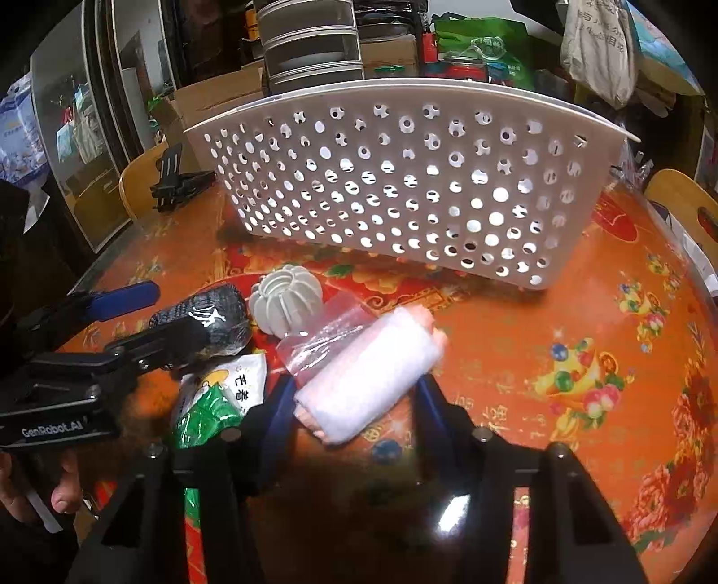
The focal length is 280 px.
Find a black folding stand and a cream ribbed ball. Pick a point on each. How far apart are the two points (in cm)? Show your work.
Black folding stand: pixel (180, 180), depth ≈ 34.5 cm
Cream ribbed ball: pixel (285, 299), depth ≈ 14.0 cm
Offset across the image ≈ 32.0 cm
Depth offset = 34.5 − 14.0 = 20.5 cm
Total distance = √(offset across the image² + depth offset²) = √(32.0² + 20.5²) = 38.0 cm
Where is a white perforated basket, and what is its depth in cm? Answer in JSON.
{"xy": [404, 180], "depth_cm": 13.0}
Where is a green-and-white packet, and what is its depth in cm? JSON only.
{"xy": [220, 400], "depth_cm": 12.2}
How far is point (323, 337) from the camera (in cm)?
14.1
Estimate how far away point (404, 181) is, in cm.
13.0
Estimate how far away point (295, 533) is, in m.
0.092
